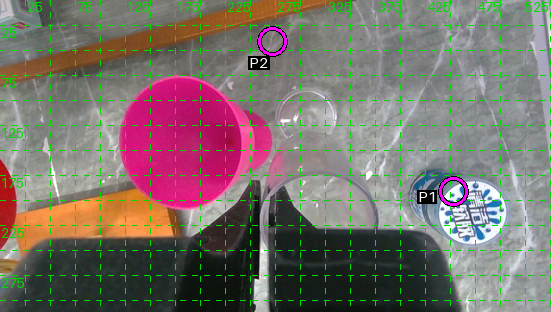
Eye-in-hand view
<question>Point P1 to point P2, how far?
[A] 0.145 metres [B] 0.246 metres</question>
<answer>B</answer>
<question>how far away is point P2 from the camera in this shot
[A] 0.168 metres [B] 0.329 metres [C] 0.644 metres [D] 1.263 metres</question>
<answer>B</answer>
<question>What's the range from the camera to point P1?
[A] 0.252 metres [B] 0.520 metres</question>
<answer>A</answer>
